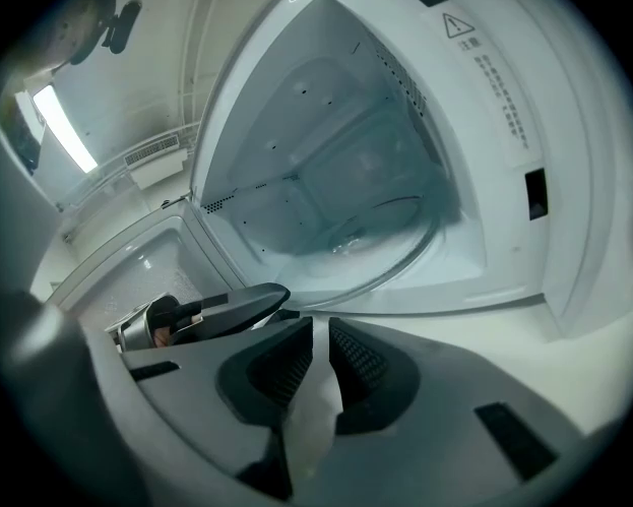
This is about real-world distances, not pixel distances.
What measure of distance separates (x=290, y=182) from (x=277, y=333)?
0.363 meters

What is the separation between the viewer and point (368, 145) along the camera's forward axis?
25.9 centimetres

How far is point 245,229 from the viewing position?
0.879ft

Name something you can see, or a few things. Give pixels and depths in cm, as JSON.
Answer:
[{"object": "plate", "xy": [378, 235], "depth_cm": 18.7}]

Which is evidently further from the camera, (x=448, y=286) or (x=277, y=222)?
(x=277, y=222)

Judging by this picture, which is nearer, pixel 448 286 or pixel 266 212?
pixel 448 286

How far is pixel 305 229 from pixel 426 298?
324 millimetres

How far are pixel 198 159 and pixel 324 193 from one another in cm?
29.0

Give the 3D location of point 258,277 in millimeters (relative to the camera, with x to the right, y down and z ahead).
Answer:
(-100, 43, 257)

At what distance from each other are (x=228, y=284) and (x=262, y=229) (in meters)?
0.128

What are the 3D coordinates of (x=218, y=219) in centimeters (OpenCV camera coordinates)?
(-16.2, -5.4, 22.8)

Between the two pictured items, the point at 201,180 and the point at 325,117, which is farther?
the point at 325,117

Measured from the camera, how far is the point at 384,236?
173 millimetres

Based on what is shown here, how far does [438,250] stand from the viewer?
9.9 centimetres

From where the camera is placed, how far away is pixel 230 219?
24.3 centimetres

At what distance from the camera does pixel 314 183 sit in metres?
0.373

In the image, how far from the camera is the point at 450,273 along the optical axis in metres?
0.078

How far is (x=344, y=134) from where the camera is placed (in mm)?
265
